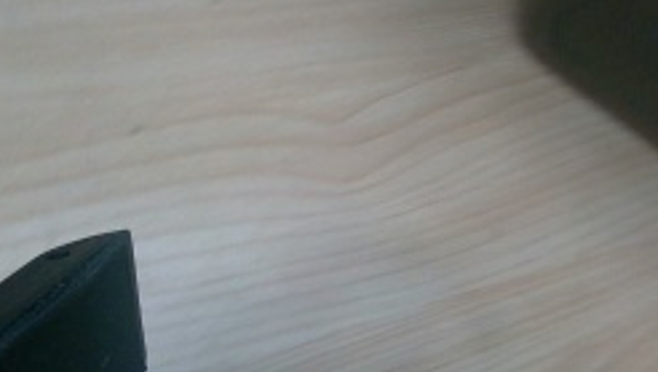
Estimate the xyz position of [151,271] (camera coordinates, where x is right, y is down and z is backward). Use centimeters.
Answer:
(-5.1, 2.5, -17.0)

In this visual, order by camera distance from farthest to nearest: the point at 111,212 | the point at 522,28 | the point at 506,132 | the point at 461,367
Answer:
1. the point at 522,28
2. the point at 506,132
3. the point at 111,212
4. the point at 461,367

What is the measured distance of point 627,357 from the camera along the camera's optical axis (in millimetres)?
163

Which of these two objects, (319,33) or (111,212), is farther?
(319,33)

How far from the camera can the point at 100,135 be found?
0.196 m

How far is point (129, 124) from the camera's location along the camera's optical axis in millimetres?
200

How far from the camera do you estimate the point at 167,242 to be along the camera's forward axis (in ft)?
0.576

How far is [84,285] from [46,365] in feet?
0.037

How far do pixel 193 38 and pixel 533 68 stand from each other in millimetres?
131

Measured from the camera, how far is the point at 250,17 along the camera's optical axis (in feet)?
0.764

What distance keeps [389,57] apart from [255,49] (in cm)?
5.0

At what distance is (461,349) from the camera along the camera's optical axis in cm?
16.1

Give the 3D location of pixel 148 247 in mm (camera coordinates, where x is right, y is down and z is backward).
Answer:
(-53, 18, -174)

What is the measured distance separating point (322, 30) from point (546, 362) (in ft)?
0.482

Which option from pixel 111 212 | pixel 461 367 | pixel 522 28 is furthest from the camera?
pixel 522 28

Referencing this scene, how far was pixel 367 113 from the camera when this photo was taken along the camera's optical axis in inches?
8.24

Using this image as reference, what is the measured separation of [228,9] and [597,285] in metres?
0.169

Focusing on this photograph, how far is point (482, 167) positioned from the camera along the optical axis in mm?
199

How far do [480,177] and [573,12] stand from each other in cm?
10.4

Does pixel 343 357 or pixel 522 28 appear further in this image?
pixel 522 28

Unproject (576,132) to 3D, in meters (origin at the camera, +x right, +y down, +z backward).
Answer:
(0.092, -0.020, -0.211)

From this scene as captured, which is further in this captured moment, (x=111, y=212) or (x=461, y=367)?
(x=111, y=212)

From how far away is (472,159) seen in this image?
200mm
